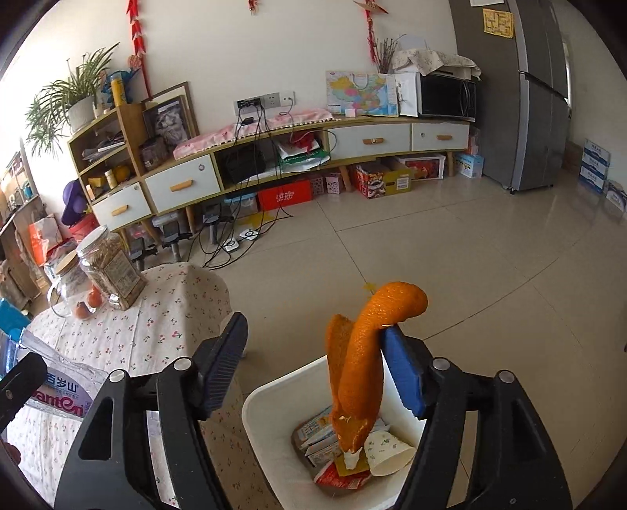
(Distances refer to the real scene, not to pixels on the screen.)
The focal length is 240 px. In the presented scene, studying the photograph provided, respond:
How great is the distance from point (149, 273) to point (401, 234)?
2.916ft

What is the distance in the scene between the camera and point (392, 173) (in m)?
1.167

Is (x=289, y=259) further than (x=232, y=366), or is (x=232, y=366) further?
(x=289, y=259)

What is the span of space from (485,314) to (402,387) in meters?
0.714

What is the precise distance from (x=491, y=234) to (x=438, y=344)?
0.646 metres

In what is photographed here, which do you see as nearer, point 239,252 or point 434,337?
point 434,337

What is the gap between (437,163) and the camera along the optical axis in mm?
1287

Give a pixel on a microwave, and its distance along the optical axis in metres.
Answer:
(447,96), 0.974 metres

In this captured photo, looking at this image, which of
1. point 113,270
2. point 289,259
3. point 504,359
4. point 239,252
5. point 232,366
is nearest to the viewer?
point 232,366

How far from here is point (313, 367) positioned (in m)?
0.303

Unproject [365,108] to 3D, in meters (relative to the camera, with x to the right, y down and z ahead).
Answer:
(0.291, -0.836, 1.159)

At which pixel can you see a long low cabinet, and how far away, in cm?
[274,165], 112.3 cm

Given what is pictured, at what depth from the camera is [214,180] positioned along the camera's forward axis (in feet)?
3.405

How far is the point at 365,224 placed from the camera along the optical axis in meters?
1.033

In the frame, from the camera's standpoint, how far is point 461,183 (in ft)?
4.196

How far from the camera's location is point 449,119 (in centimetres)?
111.1

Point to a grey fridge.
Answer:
(541, 98)

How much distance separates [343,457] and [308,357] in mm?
287

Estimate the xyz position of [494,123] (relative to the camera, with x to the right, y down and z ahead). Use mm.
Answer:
(1142, -837, 1030)

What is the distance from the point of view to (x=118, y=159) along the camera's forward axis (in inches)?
38.64
